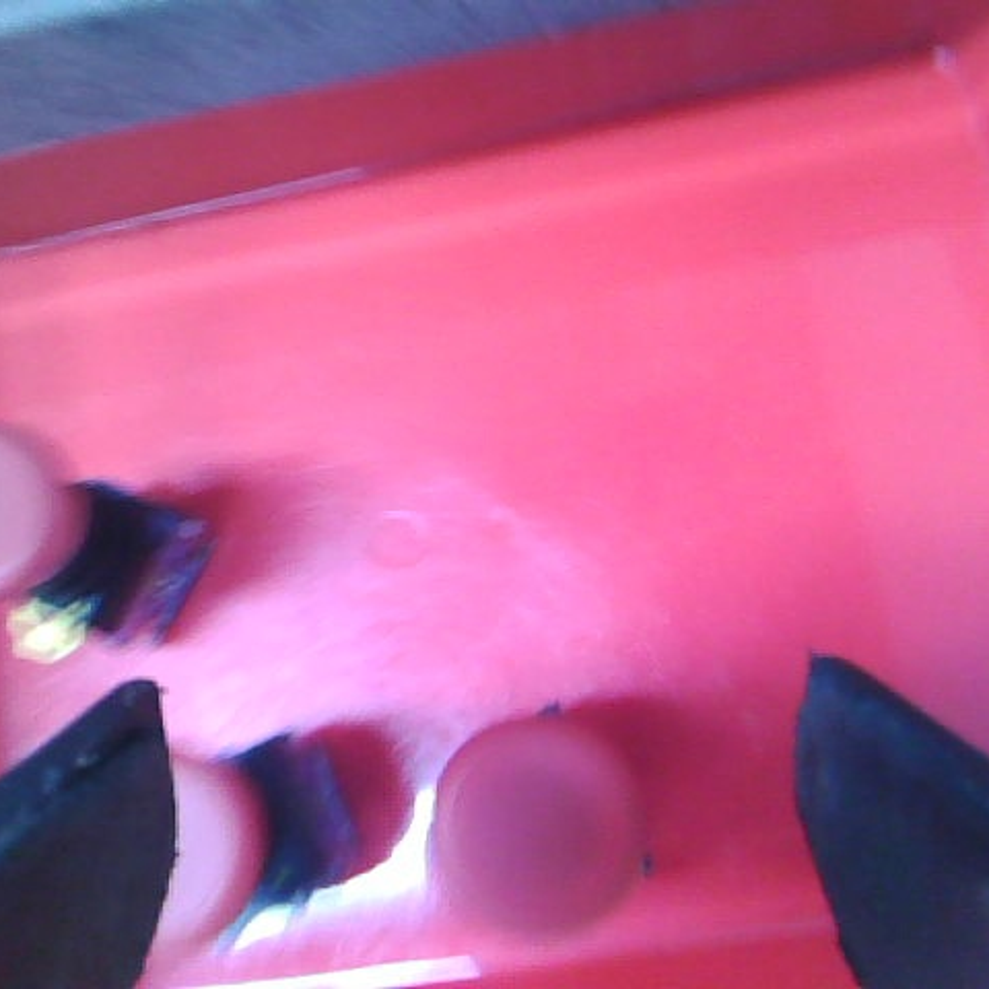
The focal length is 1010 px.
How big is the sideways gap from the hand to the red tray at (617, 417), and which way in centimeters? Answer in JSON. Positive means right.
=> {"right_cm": 3.3}
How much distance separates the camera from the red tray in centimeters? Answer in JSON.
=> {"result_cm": 26.5}
